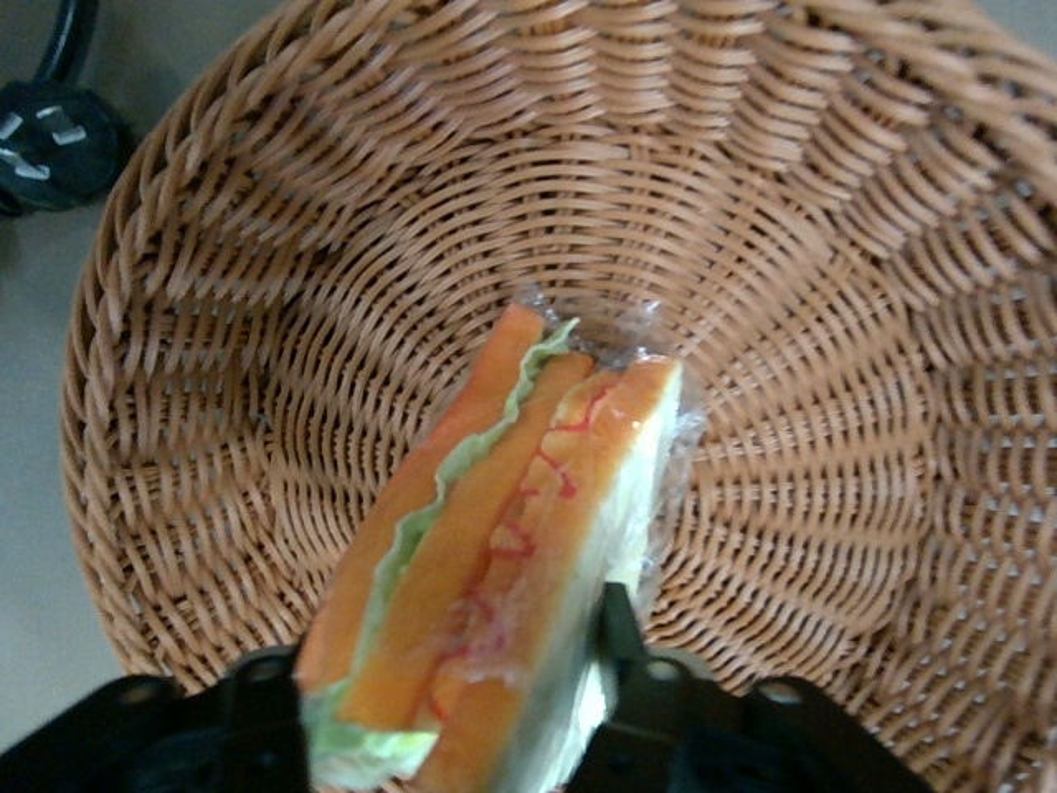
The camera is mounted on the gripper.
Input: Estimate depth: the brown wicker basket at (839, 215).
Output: 6.9 inches
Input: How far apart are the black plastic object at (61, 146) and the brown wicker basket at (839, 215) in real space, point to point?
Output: 9.0 inches
